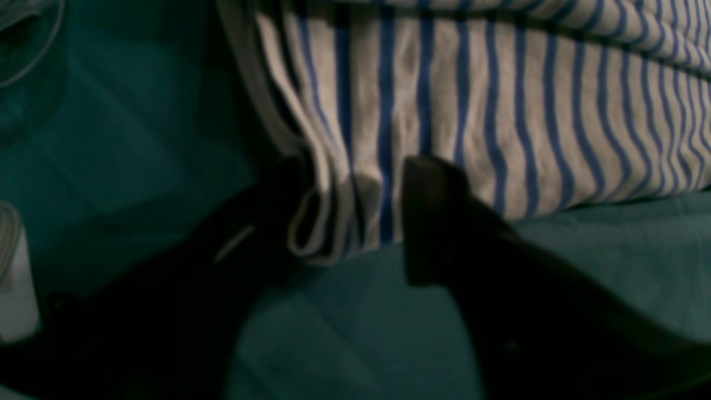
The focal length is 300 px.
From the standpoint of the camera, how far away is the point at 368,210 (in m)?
0.109

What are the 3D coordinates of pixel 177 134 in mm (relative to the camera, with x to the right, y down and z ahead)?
(-67, -25, 110)

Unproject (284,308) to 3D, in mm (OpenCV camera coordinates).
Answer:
(-33, 45, 129)

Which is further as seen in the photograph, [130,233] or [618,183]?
[618,183]

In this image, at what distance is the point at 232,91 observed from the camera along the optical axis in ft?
0.366

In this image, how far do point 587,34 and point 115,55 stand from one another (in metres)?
0.198

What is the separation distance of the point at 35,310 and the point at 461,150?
0.537 ft

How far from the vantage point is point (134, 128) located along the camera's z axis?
0.346 feet

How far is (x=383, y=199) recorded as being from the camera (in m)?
0.111

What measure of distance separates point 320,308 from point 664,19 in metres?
0.244

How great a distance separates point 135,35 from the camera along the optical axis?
101 millimetres

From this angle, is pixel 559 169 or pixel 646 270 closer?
pixel 559 169

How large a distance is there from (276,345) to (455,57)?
0.140 m

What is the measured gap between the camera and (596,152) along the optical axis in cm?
15.0

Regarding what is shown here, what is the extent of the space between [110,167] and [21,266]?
0.138 feet

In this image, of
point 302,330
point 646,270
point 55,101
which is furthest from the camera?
point 646,270

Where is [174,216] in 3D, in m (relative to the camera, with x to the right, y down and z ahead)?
(-0.070, 0.005, 0.112)

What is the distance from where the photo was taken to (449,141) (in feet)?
0.398

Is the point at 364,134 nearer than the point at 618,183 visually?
Yes

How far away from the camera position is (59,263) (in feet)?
0.339

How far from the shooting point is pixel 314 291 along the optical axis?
13.1 centimetres

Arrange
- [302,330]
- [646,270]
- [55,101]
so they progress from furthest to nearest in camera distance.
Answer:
[646,270] > [302,330] > [55,101]

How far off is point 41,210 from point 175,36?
0.075 metres
